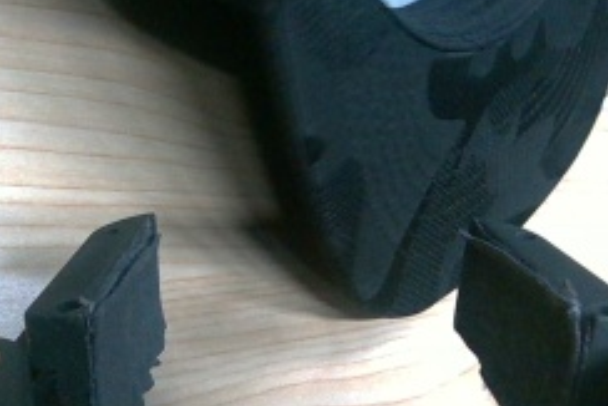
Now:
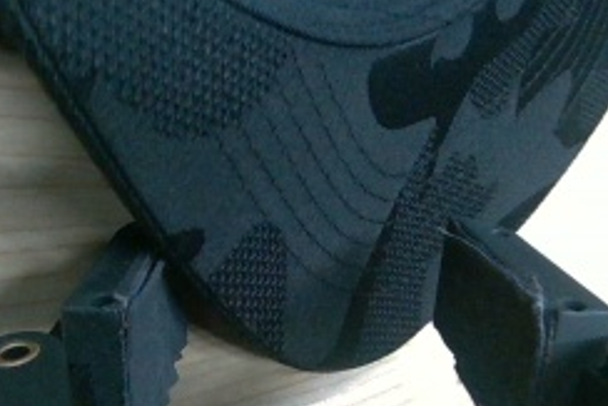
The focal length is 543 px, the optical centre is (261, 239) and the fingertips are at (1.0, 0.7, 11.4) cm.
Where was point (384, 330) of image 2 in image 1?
[413, 290]
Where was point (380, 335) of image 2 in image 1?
[409, 292]
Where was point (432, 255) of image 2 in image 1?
[449, 239]
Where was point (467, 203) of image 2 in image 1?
[476, 202]
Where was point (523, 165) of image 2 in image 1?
[516, 184]
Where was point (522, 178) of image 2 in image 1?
[514, 195]
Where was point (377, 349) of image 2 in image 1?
[407, 306]
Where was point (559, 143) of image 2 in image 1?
[542, 173]
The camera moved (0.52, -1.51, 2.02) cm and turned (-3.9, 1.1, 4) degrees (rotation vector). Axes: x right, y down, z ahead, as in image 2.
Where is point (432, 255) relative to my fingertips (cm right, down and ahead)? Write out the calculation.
In image 1: (449, 239)
Lens distortion: small
With the camera's turn undone = (449, 239) rotated by (3.9, -1.1, -4) degrees = (436, 189)
Shift in y = 189 - 255 = -66 px
Pixels from centre = 189 - 239 = -50 px
Depth = (focal length × move down - pixels from centre × move ahead) / shift = (543 × (-1.51) - (-50) × 2.02) / (-66) = (-819.93 - (-101)) / (-66) = -718.93 / (-66) = 10.9 cm
Right of the camera = (x - centre x) × depth / focal length = (432 - 261) × 10.9 / 543 = 3.4 cm
Down from the camera = (y - centre y) × depth / focal length = (255 - 239) × 10.9 / 543 = 0.3 cm
From the fingertips = (right, down, depth) - fingertips = (3.4, 0.3, 10.9) - (1.0, 0.7, 11.4) = (2.4, -0.4, -0.5) cm
Between the fingers? maybe
